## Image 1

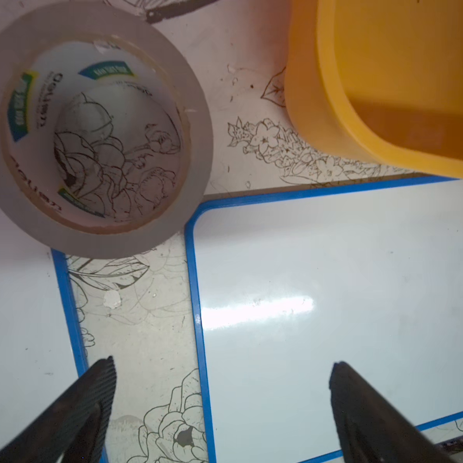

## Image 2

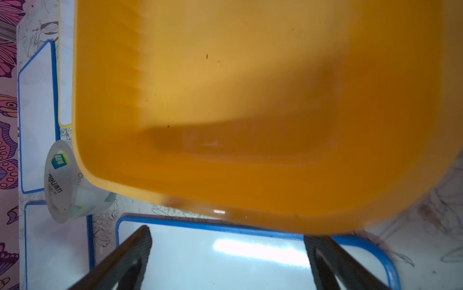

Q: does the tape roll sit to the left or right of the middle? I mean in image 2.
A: left
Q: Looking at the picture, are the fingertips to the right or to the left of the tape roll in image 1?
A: right
